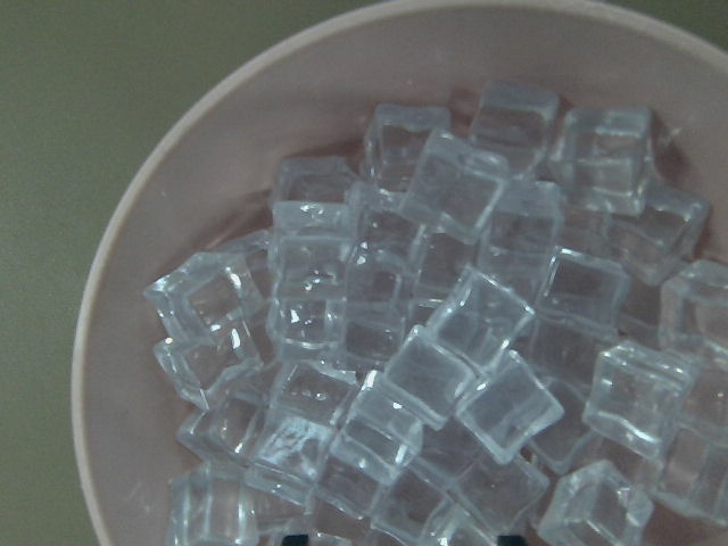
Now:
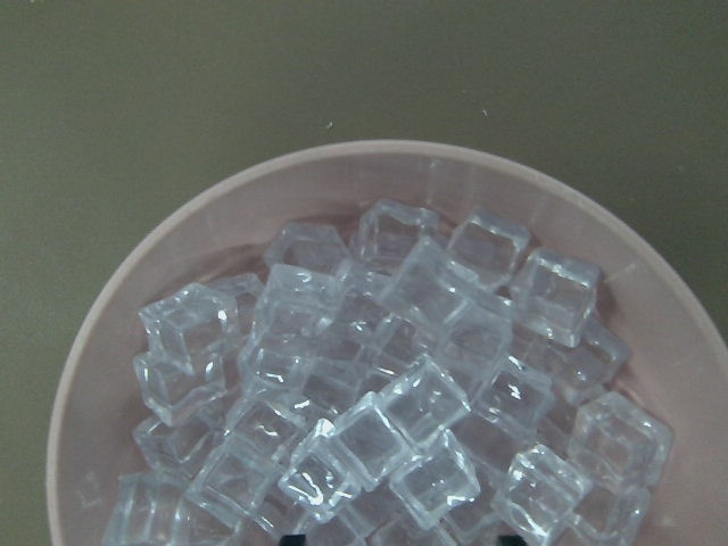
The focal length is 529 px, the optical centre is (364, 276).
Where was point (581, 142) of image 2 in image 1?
hidden
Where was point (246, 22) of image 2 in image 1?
out of view
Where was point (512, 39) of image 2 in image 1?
out of view
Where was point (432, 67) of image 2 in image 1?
out of view
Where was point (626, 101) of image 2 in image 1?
out of view
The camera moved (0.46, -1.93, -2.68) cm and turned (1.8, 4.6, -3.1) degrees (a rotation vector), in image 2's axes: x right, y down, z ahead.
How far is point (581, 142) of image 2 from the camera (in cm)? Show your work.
In image 1: hidden, so can't triangulate
Depth: about 23.3 cm
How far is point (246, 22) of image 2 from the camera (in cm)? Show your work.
In image 1: out of view, so can't triangulate
Depth: about 24.9 cm
